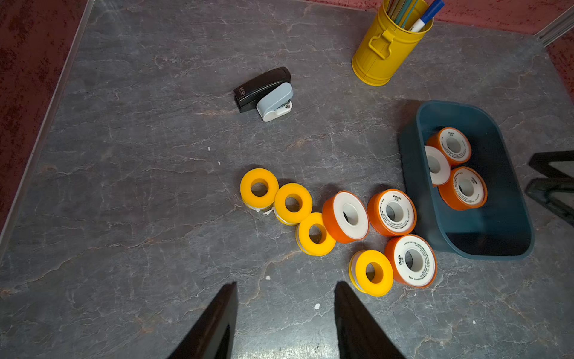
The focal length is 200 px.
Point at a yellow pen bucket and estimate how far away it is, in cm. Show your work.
Location: (385, 50)
Edges: (366, 33), (407, 55)
Span in the image = sqrt((407 - 366)**2 + (55 - 33)**2) = 47 px
Physical span ~ 8.4 cm
Distance = focal length * physical span / span in the image = 200 * 8.4 / 47 = 35.7 cm
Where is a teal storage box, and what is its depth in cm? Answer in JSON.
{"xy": [484, 239], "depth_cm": 35.1}
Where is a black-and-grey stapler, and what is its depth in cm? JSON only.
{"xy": [266, 93], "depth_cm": 34.6}
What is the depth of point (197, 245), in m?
0.29
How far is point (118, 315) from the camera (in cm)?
25.2
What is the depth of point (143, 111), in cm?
33.6
